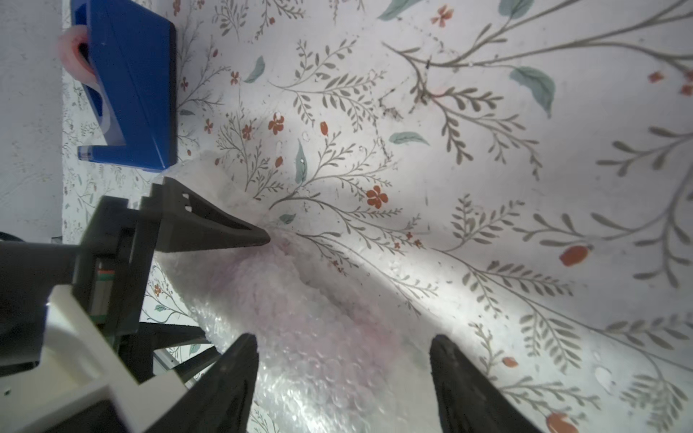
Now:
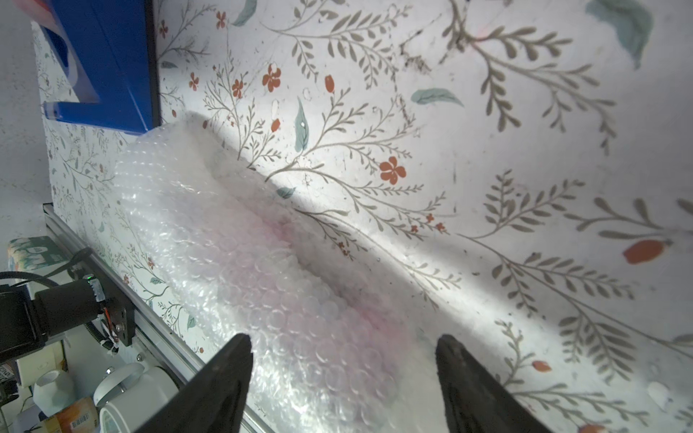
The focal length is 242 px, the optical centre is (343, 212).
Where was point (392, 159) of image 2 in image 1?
[376, 188]
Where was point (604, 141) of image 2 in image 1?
[534, 170]
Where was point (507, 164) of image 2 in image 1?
[466, 190]
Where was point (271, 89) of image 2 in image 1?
[275, 132]
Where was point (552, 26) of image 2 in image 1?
[488, 87]
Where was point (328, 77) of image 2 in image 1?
[323, 123]
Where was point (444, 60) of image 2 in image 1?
[412, 110]
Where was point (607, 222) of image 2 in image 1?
[544, 233]
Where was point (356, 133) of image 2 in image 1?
[346, 167]
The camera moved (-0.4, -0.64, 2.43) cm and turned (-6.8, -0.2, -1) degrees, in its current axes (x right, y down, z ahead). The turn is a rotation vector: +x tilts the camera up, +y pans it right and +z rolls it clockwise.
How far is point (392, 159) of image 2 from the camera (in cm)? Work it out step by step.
In image 1: (376, 188)
Lens distortion: small
Without the rotation = (376, 188) rotated by (6.8, 0.2, 1) degrees = (378, 159)
Parallax in x = 378 − 392 = -14 px
Pixels from centre = 378 − 343 = 35 px
Depth = (focal length × move right − pixels from centre × move ahead) / parallax = (242 × (-0.4) − 35 × 2.43) / (-14) = (-96.8 − 85.05) / (-14) = -181.85 / (-14) = 13.0 cm
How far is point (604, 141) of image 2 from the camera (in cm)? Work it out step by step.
In image 1: (534, 170)
Lens distortion: small
Without the rotation = (534, 170) rotated by (6.8, 0.2, 1) degrees = (542, 143)
Parallax in x = 542 − 604 = -62 px
Pixels from centre = 542 − 343 = 199 px
Depth = (focal length × move right − pixels from centre × move ahead) / parallax = (242 × (-0.4) − 199 × 2.43) / (-62) = (-96.8 − 483.57) / (-62) = -580.37 / (-62) = 9.4 cm
